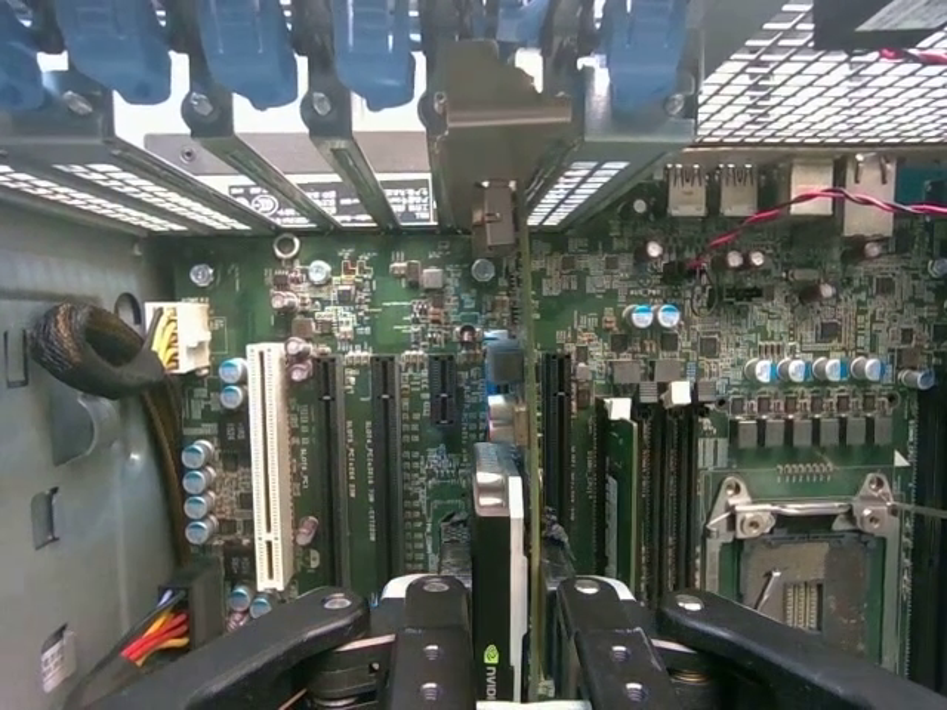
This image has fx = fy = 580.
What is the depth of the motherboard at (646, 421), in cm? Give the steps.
True span: about 27.4 cm
Edge pixels: (183, 381), (914, 445)
Apparent span = sqrt((914 - 183)^2 + (445 - 381)^2) = 734 px
Distance = focal length * true span / apparent span = 580 * 27.4 / 734 = 21.7 cm
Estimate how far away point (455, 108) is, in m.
0.10
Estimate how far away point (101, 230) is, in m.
0.17
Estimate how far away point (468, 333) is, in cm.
21.1
